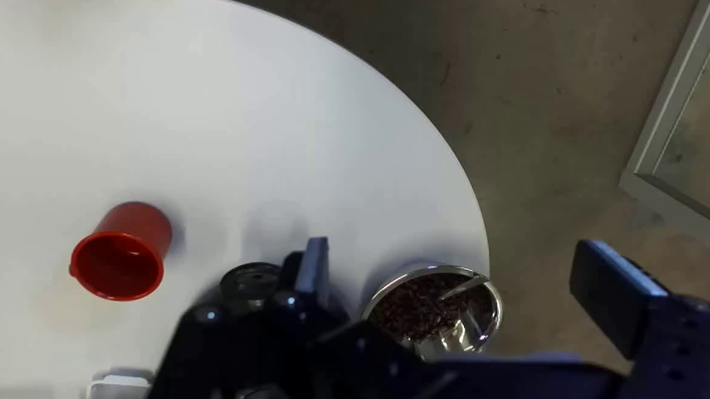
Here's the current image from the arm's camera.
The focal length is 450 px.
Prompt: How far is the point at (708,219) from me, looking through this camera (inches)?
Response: The depth is 53.2 in.

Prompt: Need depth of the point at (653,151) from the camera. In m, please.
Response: Approximately 1.517 m.

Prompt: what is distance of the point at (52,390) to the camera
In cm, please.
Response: Roughly 65.2 cm.

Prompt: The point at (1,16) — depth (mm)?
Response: I'd estimate 430 mm.

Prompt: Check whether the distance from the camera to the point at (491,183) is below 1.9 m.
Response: yep

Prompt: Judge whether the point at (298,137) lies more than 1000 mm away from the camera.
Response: nope

